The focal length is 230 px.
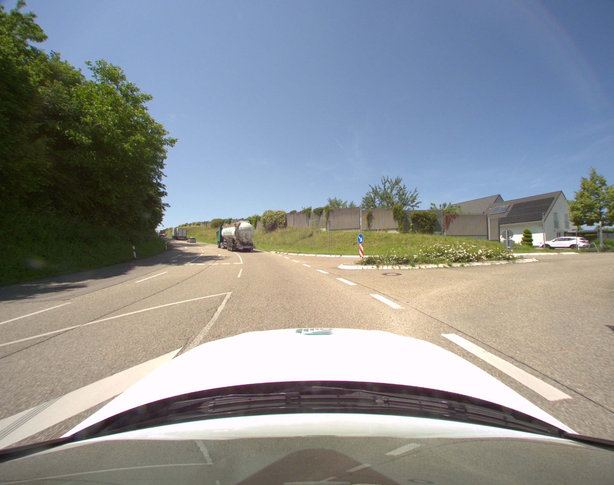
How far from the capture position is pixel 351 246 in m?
25.6

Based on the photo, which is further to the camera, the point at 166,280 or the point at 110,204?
the point at 110,204

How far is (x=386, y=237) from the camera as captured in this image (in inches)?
1037

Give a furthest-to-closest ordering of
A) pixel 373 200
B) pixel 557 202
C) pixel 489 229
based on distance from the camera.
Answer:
1. pixel 557 202
2. pixel 373 200
3. pixel 489 229

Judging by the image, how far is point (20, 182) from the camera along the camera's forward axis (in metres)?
11.0

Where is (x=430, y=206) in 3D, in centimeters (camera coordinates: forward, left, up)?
(3275, -1699, 485)

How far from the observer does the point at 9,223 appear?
1094 centimetres

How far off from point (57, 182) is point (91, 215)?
12.9ft

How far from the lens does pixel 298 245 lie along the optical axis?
30.3m

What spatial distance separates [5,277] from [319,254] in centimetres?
1775

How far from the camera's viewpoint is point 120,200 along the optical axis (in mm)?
19444

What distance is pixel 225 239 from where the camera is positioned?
118 ft

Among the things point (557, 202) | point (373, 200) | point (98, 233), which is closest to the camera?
point (98, 233)

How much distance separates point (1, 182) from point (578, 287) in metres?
22.8

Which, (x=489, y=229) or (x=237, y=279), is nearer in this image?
(x=237, y=279)

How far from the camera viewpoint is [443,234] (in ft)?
89.1

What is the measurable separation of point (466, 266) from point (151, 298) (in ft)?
43.1

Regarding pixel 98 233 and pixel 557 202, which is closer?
pixel 98 233

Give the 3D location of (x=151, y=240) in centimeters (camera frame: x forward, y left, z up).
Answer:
(2850, 1984, 8)

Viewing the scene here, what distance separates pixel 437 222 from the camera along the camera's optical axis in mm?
27506

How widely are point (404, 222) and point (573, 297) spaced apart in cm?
2289

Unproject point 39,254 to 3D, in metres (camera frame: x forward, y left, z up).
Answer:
(11.60, 13.73, -0.65)

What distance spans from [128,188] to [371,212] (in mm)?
25519
